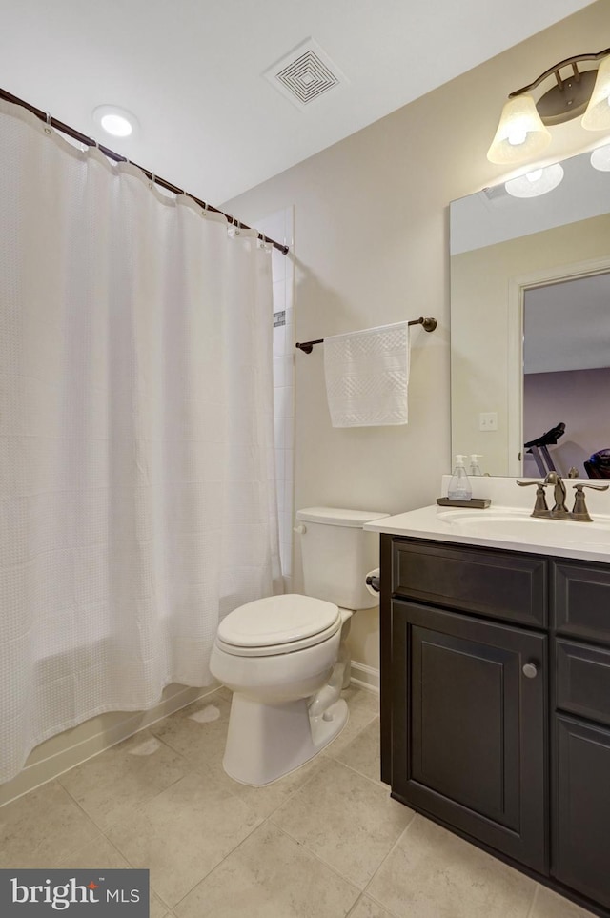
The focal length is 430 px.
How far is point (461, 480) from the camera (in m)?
1.50
